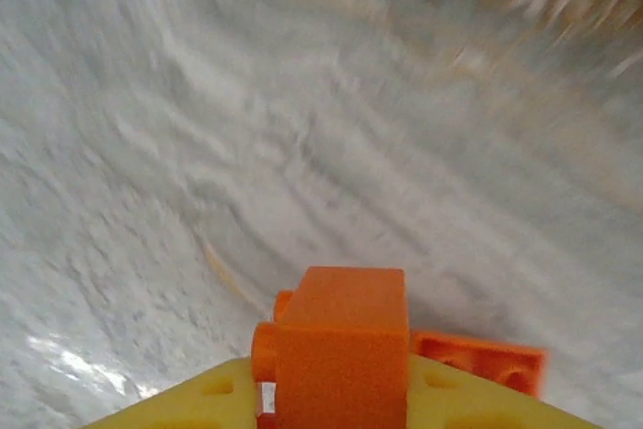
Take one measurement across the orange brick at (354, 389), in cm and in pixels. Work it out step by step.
True size ≈ 1.9 cm
Opposite edges: (276, 389), (407, 389)
Size in the image = 407 - 276 = 131 px
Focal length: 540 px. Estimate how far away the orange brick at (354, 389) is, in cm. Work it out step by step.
Distance = focal length × true size / size in the image = 540 × 1.9 / 131 = 7.8 cm
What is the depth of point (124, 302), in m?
0.141
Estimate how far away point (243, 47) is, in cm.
14.0
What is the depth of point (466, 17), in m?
0.140
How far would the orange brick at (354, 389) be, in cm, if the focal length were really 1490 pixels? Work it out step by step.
Distance = focal length × true size / size in the image = 1490 × 1.9 / 131 = 21.6 cm
